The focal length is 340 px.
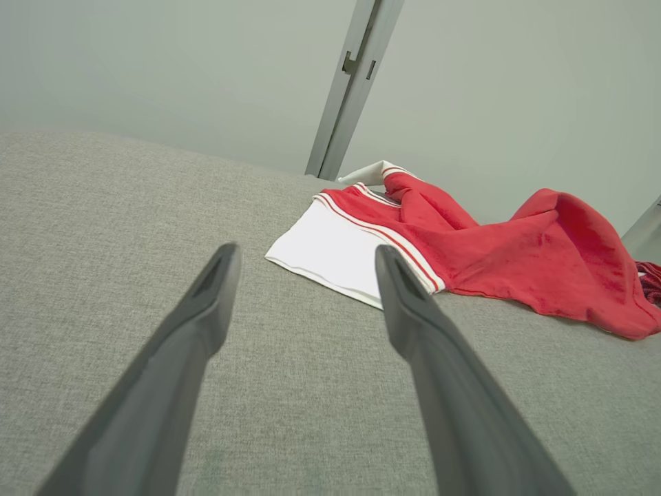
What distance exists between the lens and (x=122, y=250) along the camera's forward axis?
0.733ft

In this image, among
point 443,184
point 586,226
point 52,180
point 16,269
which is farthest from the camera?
point 443,184

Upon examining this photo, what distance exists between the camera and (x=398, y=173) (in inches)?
17.87

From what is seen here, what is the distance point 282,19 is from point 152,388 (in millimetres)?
658

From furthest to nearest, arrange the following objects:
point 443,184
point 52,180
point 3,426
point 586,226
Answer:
point 443,184
point 586,226
point 52,180
point 3,426

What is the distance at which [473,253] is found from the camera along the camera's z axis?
313 mm

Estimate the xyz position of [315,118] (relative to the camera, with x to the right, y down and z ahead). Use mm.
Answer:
(-30, -267, 678)

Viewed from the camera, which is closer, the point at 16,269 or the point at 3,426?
the point at 3,426

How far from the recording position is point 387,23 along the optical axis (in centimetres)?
60.3

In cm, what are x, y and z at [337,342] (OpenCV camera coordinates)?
(0.4, 6.3, 22.7)

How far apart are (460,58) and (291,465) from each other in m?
0.754

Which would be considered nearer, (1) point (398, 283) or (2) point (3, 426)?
(1) point (398, 283)

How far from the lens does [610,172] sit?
0.933 m

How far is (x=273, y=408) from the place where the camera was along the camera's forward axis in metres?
0.180

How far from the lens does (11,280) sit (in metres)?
0.178

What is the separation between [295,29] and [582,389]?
63.6cm

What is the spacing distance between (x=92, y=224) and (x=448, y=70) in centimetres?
69.9

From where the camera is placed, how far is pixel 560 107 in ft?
2.568

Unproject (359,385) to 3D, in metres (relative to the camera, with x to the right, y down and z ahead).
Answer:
(0.018, 0.084, 0.209)

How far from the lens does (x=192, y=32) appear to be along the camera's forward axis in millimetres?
539

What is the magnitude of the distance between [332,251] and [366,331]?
0.081 metres

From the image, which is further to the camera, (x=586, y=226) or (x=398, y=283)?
(x=586, y=226)

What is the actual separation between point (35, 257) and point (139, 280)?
68 millimetres
